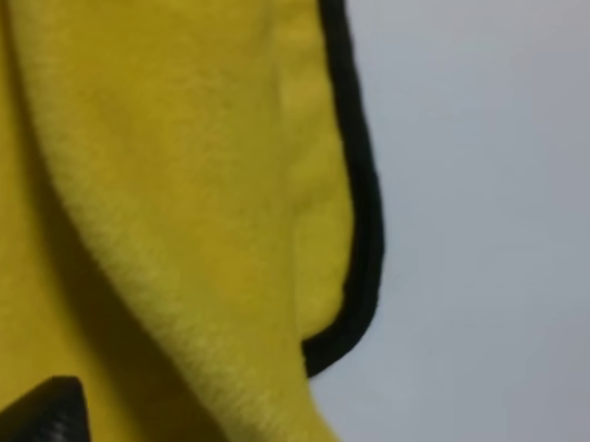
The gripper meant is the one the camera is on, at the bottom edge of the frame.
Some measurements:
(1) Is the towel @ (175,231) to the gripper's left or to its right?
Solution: Left.
